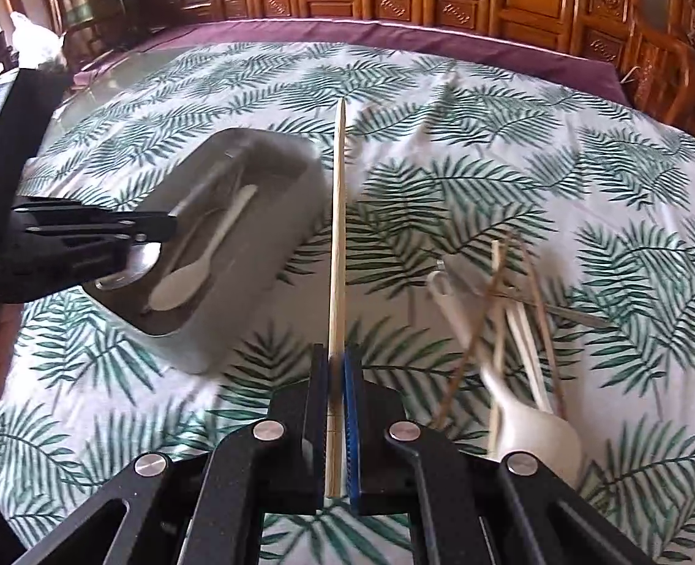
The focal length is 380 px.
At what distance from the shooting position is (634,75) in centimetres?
68.1

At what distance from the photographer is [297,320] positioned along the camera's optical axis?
0.26 meters

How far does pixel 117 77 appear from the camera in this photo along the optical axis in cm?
67.5

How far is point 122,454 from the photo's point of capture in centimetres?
20.4

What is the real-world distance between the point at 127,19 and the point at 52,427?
1.87 m

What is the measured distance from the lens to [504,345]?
9.38 inches

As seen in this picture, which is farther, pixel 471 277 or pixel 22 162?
pixel 471 277

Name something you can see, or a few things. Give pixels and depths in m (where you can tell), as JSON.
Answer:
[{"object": "long pale chopstick", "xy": [340, 218]}, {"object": "tray", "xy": [239, 328], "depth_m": 0.256}, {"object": "white spoon", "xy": [196, 267], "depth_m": 0.285}]

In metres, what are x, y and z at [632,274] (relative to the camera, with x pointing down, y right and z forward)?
(-0.004, 0.251, 0.262)

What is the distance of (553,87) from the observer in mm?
468

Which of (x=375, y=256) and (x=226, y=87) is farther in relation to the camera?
(x=226, y=87)

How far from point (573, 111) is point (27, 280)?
603 millimetres

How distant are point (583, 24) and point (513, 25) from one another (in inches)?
9.21

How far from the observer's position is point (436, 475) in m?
0.07

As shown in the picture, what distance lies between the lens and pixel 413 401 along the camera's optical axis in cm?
22.3

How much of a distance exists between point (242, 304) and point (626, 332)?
0.948 feet

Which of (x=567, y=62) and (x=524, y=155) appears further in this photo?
(x=567, y=62)

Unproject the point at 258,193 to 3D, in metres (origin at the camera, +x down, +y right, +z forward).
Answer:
(-0.083, -0.084, 0.340)
